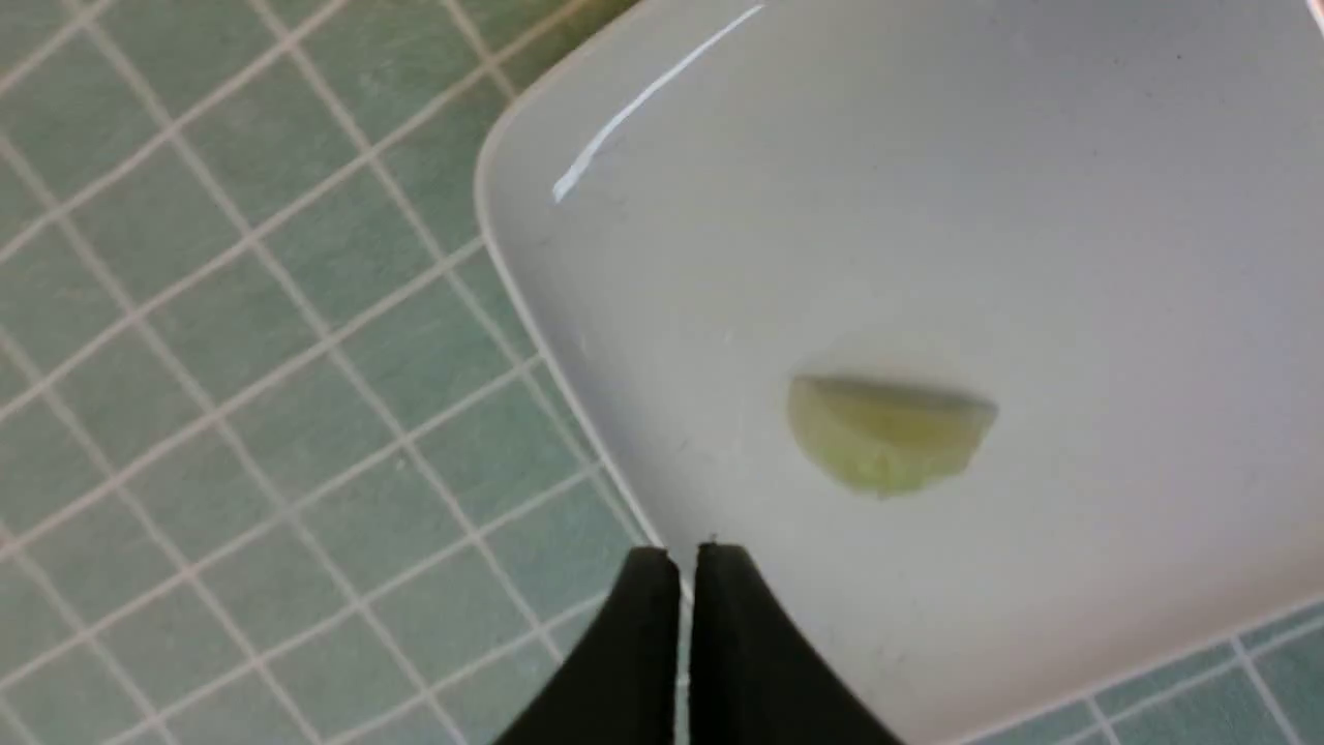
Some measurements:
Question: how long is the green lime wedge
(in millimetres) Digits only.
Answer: 55

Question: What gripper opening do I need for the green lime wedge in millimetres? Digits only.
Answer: 34

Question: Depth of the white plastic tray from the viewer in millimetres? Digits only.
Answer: 264

